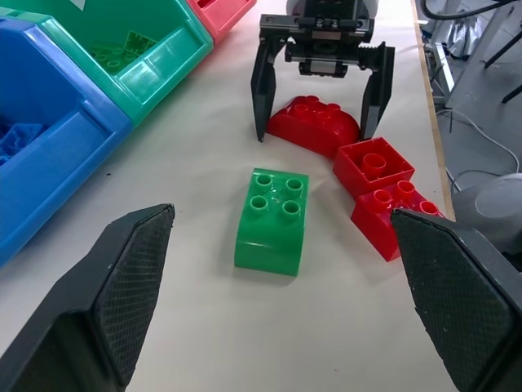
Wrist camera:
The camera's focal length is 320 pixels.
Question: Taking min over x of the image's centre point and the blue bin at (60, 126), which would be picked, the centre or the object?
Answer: the object

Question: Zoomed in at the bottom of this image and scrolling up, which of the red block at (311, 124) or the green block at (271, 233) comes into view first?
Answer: the green block

